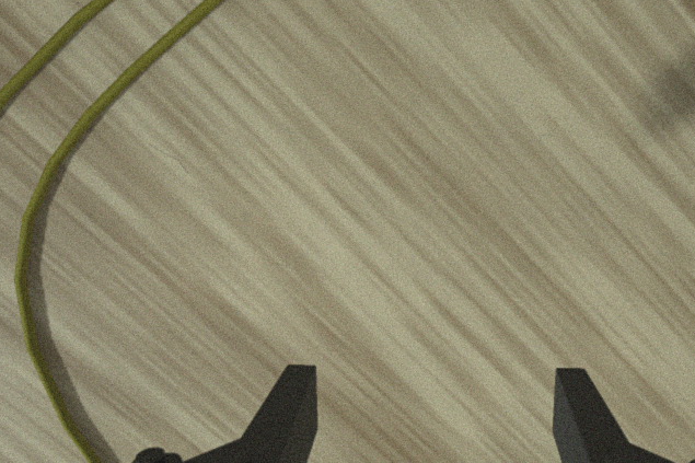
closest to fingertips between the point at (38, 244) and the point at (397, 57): point at (397, 57)
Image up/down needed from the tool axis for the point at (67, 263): up
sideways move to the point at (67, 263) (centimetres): left: 11.1
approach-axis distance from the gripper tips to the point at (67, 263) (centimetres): 5.2
